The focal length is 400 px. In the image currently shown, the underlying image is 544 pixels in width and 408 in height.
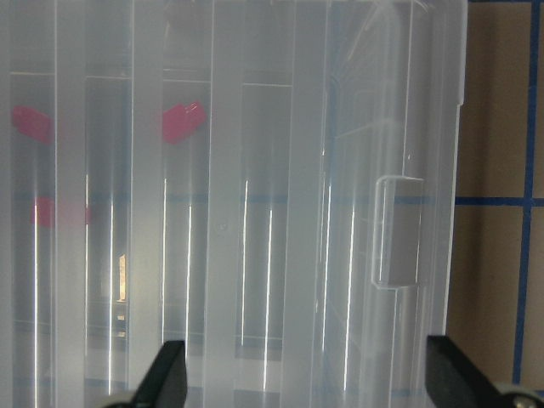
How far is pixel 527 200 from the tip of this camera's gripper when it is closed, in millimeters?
432

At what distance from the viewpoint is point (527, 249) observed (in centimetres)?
47.6

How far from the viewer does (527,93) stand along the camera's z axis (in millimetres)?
465

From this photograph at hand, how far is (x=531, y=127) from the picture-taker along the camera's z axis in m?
0.467

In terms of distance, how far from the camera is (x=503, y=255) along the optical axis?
47.7 cm

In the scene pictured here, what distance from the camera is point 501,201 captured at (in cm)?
47.3

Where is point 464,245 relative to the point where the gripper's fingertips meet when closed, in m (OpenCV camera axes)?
(0.219, -0.008, 0.318)

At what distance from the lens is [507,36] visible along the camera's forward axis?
0.461 meters

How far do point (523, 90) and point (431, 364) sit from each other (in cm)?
44.5

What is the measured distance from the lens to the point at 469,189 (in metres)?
0.473

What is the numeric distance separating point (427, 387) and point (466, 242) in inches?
14.78

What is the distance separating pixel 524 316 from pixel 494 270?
2.70 inches

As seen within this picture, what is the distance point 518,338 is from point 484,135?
25.2 cm

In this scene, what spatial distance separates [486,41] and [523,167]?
0.511 feet

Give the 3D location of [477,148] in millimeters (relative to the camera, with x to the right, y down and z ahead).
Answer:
(242, -66, 470)

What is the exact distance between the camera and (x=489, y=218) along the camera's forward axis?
475 millimetres

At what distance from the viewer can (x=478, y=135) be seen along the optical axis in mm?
469

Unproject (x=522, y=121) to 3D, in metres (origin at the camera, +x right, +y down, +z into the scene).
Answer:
(0.295, -0.097, 0.467)

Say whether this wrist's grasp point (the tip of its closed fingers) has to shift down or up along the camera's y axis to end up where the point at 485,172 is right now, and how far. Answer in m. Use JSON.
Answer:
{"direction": "up", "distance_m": 0.095}

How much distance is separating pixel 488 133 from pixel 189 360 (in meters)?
0.414

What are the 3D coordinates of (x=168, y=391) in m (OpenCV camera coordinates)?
(-0.033, 0.058, 0.123)
